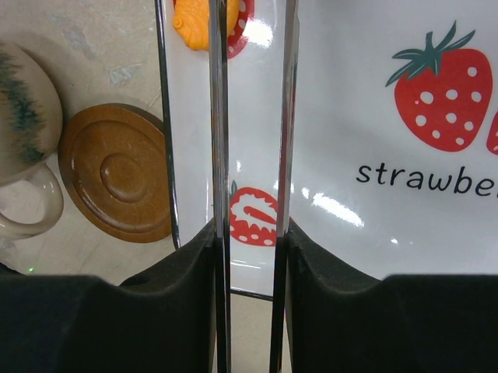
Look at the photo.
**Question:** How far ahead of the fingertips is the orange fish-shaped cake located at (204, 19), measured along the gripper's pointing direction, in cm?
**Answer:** Approximately 8.7cm.

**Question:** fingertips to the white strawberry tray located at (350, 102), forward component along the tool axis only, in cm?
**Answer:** Approximately 6.7cm.

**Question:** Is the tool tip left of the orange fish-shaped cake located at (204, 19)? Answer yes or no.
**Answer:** No.

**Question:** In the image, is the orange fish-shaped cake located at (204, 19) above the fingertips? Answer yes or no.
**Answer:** Yes.

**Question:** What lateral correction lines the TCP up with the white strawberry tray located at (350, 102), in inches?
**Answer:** Right 2.2in.

